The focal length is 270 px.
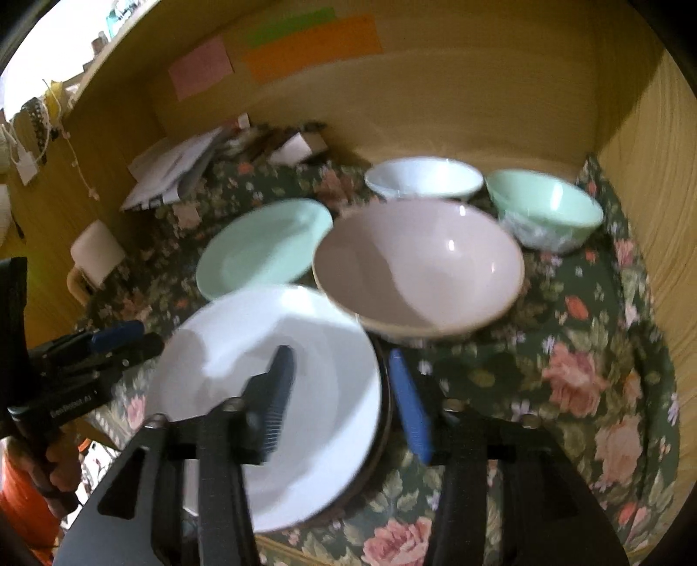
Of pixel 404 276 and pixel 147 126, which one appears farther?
pixel 147 126

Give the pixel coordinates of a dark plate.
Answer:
[385, 417]

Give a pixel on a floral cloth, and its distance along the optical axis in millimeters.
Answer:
[566,369], 139 millimeters

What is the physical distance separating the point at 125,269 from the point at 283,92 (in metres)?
0.38

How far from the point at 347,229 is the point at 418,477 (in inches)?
7.99

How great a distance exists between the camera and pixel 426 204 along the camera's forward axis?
237 mm

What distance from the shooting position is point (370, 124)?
345 mm

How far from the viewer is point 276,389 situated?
0.08m

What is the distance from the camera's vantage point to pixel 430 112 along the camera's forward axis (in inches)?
11.88

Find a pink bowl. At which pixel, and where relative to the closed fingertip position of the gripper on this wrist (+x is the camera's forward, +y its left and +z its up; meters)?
(418, 265), offset (0.110, -0.070, 0.058)

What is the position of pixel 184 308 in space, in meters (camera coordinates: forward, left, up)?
(0.292, 0.195, -0.024)

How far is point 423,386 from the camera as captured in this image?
8.6 centimetres

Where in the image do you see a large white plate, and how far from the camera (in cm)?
[323, 392], 17.9 cm

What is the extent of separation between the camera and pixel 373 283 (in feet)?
0.76

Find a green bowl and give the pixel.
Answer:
(544, 213)

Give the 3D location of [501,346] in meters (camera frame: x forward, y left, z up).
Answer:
(0.172, -0.119, -0.043)

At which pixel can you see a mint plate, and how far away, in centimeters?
(261,248), 33.6 centimeters

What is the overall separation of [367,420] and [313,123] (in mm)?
381

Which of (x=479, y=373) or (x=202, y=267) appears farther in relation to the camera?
(x=202, y=267)

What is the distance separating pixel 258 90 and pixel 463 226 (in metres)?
0.38

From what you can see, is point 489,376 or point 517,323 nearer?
point 489,376

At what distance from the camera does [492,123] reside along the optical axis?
0.28 meters

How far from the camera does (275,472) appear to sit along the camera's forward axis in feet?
0.47
